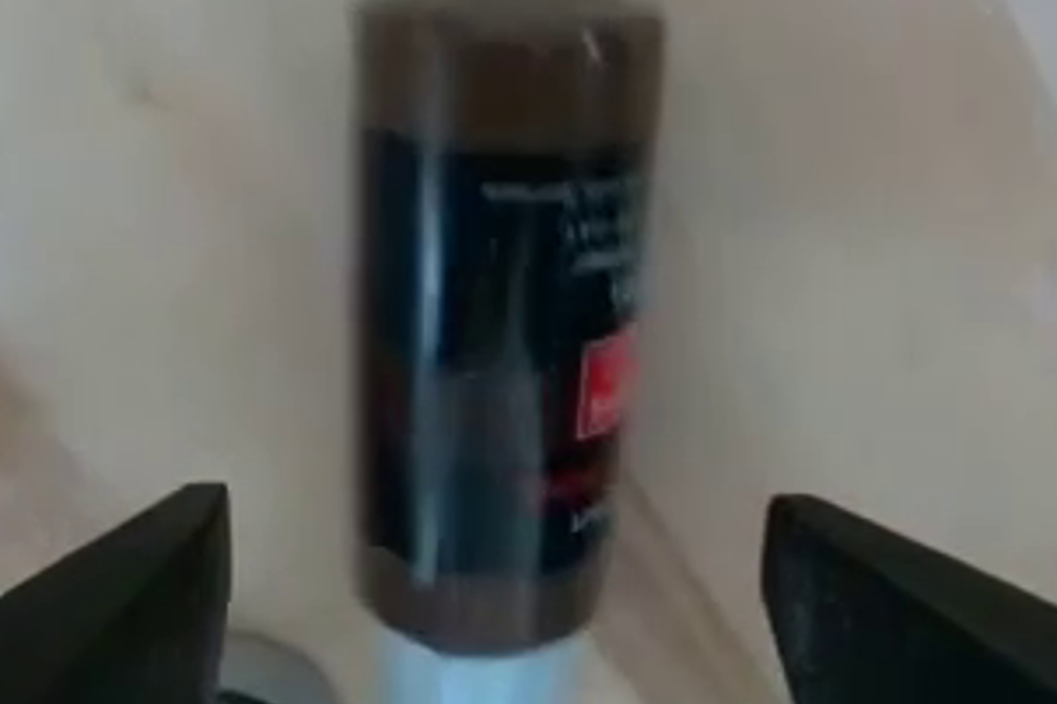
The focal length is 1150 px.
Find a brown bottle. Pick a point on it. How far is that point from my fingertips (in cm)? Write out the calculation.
Where the fingertips would meet: pixel (514, 540), depth ~ 10.9 cm
Brown bottle: pixel (491, 327), depth ~ 11.9 cm
Ahead = object depth - fingertip depth = 11.9 - 10.9 = 1.0 cm
Right of the fingertips ~ -0.1 cm
Down from the fingertips ~ -2.0 cm
Distance = sqrt(ahead**2 + right**2 + down**2) = sqrt(1.0**2 + (-0.1)**2 + (-2.0)**2) = 2.2 cm
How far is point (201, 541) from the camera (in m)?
0.095
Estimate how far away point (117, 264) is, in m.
0.161
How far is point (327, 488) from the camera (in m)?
0.170
